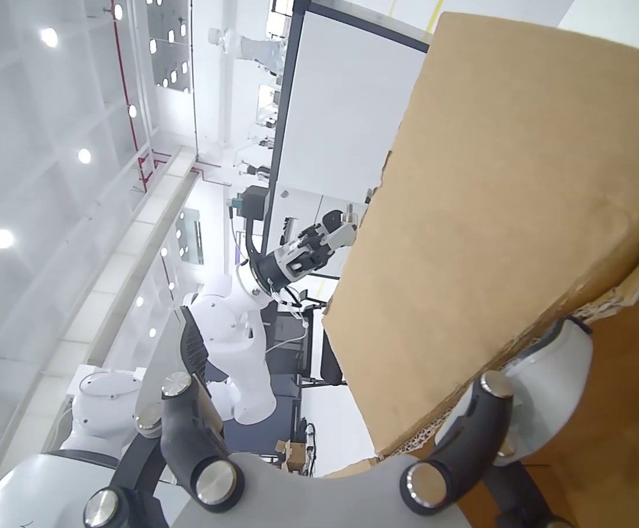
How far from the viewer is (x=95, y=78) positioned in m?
3.882

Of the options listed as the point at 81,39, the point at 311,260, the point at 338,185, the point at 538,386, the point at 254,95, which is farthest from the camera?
the point at 254,95

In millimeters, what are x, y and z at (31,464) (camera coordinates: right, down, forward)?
(-397, 274, 367)

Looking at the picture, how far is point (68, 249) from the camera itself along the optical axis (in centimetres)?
392.3

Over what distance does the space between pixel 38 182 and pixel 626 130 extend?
4.963 m

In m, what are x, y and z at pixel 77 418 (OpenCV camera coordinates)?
(-0.399, 0.256, 0.459)

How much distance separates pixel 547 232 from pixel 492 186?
2.9cm

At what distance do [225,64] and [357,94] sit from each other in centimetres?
506.9

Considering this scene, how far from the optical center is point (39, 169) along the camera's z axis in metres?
3.422

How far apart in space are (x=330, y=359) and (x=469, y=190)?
1443 mm

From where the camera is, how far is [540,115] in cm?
9.6

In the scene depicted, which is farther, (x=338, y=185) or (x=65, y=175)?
(x=65, y=175)

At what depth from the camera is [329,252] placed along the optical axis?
1.315 feet

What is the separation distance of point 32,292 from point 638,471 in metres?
5.008

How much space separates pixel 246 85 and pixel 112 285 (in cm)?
364.6

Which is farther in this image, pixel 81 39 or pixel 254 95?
pixel 254 95

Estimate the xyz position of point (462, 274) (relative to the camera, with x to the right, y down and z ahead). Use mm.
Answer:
(64, 6, 126)

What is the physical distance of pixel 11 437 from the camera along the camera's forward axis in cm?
289.6

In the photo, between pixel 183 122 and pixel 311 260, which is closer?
pixel 311 260

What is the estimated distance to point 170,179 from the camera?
17.269 ft

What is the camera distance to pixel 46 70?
127.54 inches

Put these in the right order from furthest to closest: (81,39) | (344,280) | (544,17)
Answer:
(81,39), (544,17), (344,280)

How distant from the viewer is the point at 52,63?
3280mm
